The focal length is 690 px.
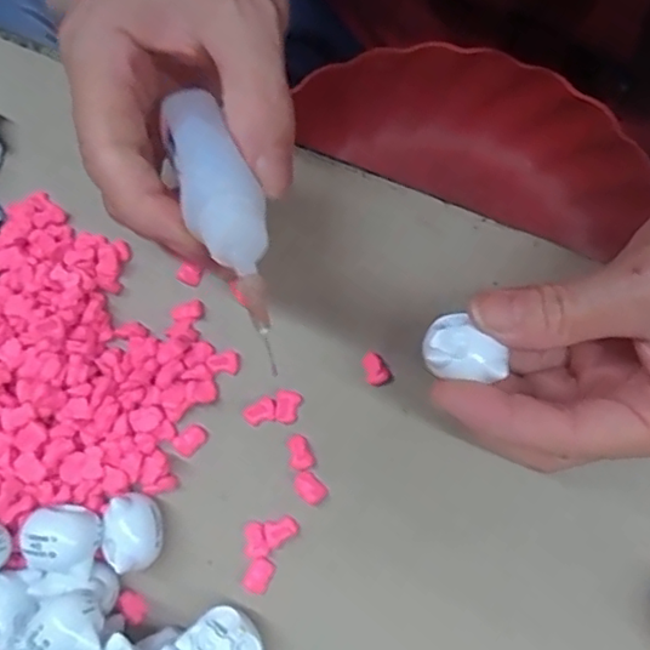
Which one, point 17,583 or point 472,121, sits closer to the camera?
point 17,583

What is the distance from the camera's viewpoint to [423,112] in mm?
388

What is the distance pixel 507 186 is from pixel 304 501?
22.8 centimetres

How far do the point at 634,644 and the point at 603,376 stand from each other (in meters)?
0.10

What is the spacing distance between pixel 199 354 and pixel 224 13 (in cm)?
12.5

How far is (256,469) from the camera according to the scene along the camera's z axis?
10.45 inches

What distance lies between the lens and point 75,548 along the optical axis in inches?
9.50

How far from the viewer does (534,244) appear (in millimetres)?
264

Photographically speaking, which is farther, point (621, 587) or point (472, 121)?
point (472, 121)

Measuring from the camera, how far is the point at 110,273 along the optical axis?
0.920ft

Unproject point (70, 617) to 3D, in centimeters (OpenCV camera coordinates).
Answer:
(-7.7, 8.9, 22.5)

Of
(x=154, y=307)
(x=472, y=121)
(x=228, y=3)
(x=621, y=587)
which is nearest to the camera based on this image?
(x=228, y=3)

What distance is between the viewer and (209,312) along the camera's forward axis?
27.8cm

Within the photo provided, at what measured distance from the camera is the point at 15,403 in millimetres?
265

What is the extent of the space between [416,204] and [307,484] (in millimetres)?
117

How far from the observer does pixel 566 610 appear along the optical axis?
24.6 centimetres

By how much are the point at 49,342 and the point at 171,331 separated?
0.04 m

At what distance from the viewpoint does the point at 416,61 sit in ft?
1.24

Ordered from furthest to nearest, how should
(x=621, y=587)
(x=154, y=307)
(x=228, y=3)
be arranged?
(x=154, y=307) → (x=621, y=587) → (x=228, y=3)

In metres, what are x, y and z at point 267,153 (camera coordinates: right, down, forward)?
(-0.017, -0.052, 0.205)

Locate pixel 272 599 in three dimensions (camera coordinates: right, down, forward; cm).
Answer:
(-1.8, 9.7, 25.5)

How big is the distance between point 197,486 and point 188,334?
0.06 metres

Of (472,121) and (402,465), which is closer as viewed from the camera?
(402,465)
